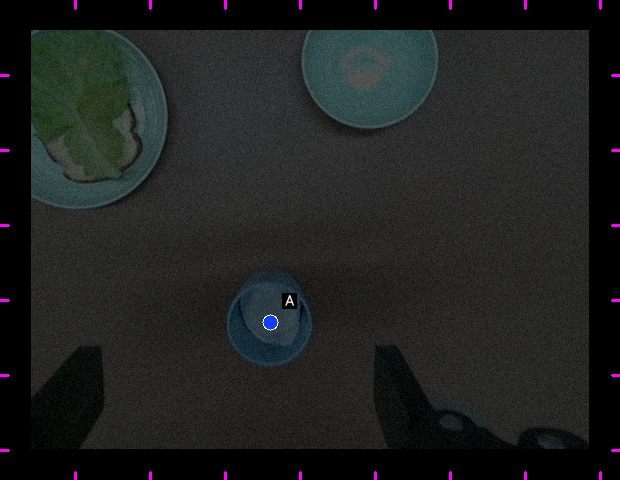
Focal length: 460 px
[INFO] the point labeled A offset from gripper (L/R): right by 11 millimeters
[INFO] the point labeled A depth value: 472 millimeters
